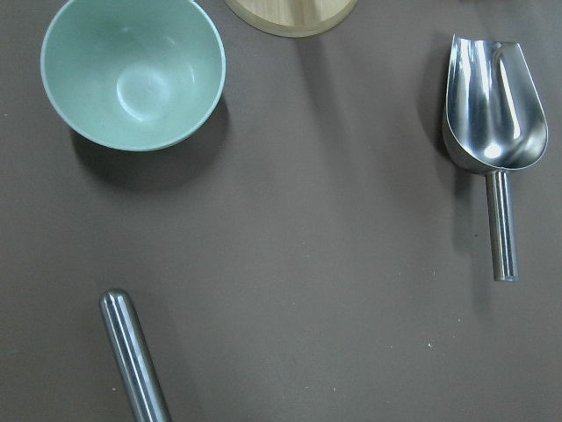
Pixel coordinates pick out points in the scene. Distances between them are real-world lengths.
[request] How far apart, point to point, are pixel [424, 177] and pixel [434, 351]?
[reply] 0.162 m.
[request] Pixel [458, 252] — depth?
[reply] 0.385 m.
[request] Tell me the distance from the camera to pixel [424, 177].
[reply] 0.387 m.
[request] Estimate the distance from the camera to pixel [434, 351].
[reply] 0.374 m.
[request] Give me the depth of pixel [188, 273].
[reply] 0.351 m.
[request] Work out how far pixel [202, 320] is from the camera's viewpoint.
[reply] 0.349 m.
